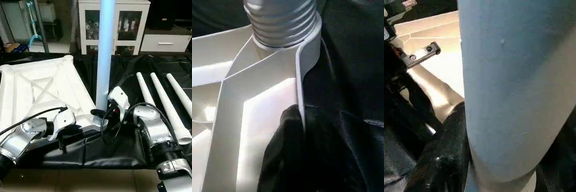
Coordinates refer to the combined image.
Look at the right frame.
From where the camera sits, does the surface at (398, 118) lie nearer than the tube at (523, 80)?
No.
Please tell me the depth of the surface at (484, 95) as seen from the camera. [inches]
2.0 in.
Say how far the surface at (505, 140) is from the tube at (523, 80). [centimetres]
2.6 cm.
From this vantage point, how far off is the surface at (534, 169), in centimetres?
7.9 cm.
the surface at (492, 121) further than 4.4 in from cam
No.
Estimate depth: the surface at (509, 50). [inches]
1.6 in.
